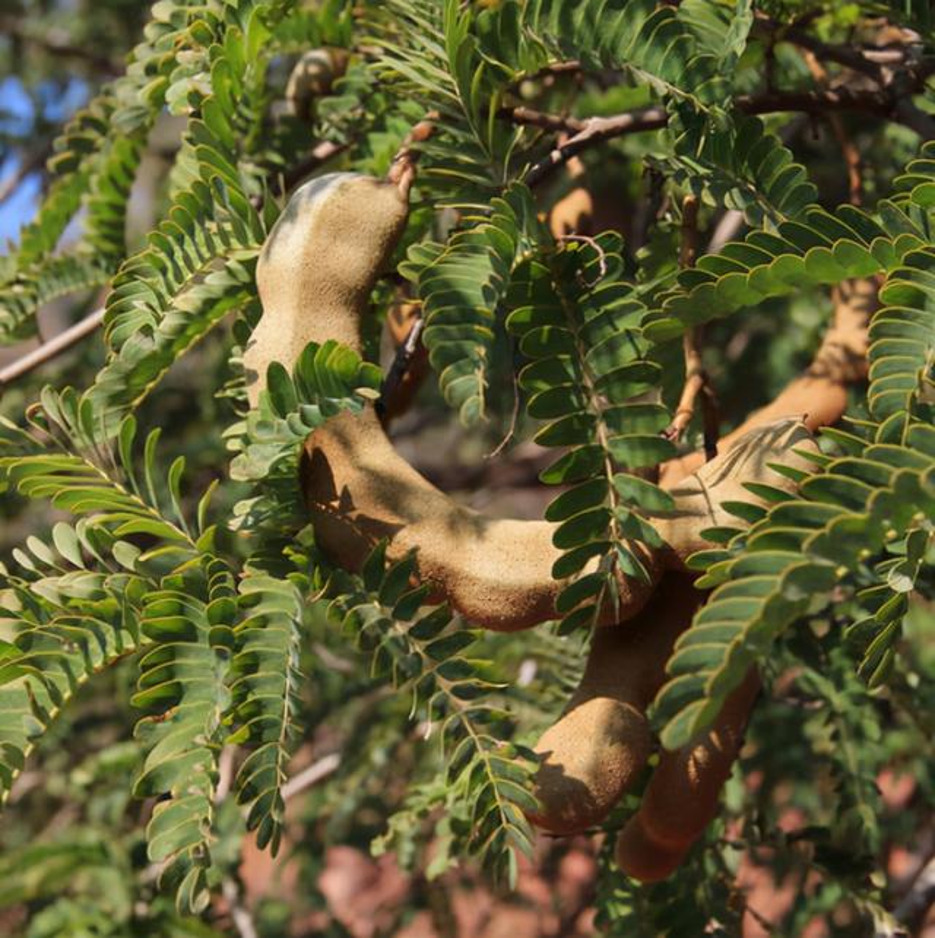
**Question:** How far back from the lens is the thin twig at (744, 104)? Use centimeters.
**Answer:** I'd estimate 43.6 centimeters.

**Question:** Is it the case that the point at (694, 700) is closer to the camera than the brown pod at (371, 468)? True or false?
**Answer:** True

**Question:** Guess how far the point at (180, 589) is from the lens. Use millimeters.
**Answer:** Its depth is about 374 millimeters.

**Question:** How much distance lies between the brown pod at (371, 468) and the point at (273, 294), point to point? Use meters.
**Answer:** Somewhere around 0.038 meters.

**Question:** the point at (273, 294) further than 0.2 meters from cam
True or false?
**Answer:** True

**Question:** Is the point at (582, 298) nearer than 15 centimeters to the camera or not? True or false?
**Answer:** False

